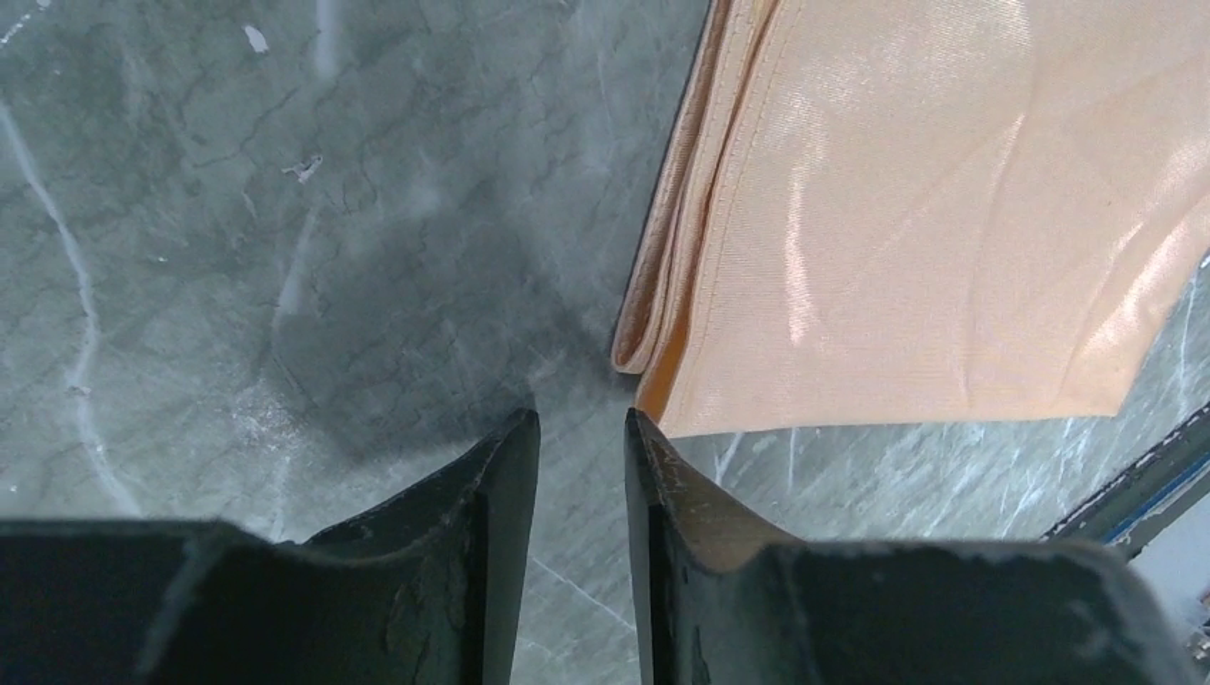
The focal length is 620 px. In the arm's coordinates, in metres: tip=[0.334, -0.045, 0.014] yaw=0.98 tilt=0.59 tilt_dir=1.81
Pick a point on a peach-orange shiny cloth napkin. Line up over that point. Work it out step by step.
Peach-orange shiny cloth napkin: pixel (926, 239)
Going straight down, the gripper lands at: (567, 403)
Offset right in the image ≈ 0.116 m
Offset up in the image ≈ 0.030 m
Image right, in the arm's axes = (cos(yaw), sin(yaw)) = (cos(0.98), sin(0.98)) = (0.557, 0.830)
Image up, in the arm's axes = (-sin(yaw), cos(yaw)) = (-0.830, 0.557)
Move = offset right * image right + offset up * image up = 0.116 * (0.557, 0.830) + 0.030 * (-0.830, 0.557) = (0.040, 0.113) m
Goal = tip + move = (0.334, -0.045) + (0.040, 0.113) = (0.374, 0.068) m
Distance to move = sqrt(0.040^2 + 0.113^2) = 0.120 m
Lined up before moving (within 0.02 m)? 0.120 >= 0.02, so no
